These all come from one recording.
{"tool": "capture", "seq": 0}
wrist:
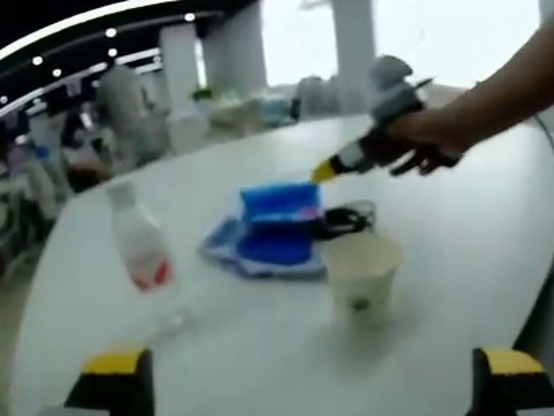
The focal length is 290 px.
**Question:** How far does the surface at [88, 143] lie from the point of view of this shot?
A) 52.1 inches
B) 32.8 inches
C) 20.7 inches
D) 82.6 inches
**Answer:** D

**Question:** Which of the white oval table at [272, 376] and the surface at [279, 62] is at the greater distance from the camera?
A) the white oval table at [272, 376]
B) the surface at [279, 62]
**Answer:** B

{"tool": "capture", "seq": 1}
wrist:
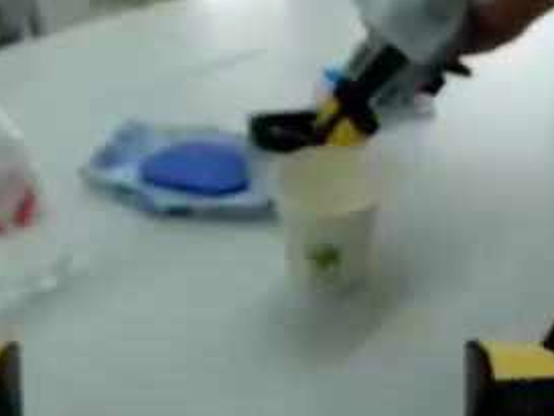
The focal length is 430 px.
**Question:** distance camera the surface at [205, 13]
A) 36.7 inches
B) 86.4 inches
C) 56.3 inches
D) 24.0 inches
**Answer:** A

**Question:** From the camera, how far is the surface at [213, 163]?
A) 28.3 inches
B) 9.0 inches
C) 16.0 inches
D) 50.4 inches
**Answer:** C

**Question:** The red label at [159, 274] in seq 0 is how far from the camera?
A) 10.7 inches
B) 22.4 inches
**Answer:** A

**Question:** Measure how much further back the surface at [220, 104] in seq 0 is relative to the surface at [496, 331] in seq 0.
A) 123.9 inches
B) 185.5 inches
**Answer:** A

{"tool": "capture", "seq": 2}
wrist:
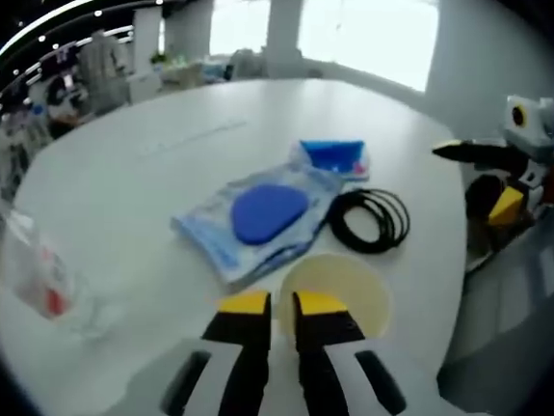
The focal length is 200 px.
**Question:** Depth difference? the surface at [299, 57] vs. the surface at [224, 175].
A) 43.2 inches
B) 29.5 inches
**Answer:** A

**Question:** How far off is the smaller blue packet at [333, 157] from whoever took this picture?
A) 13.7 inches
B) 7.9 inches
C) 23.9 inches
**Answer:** A

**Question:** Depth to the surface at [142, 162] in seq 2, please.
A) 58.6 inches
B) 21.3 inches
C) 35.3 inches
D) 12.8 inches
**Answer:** D

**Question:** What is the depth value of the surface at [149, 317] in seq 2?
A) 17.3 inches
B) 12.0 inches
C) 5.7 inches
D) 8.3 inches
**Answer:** C

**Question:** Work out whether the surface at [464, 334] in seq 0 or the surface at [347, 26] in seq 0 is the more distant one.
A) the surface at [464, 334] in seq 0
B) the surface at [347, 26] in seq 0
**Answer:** B

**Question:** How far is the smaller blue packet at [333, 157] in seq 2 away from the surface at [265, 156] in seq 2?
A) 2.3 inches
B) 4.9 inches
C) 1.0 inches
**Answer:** B

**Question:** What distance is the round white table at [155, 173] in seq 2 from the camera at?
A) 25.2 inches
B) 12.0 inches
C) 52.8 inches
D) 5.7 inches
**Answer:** B

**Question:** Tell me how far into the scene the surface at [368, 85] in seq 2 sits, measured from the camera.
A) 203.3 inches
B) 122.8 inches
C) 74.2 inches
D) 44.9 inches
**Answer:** C

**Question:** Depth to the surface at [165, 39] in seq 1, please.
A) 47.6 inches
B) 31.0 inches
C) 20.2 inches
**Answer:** B

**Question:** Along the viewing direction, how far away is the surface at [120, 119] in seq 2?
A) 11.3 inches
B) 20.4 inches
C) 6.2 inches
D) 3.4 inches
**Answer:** B

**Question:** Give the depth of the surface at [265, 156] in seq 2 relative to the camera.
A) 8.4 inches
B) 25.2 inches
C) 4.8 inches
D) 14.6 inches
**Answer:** D

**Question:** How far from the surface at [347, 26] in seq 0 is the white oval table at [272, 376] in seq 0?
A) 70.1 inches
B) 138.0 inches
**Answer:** B

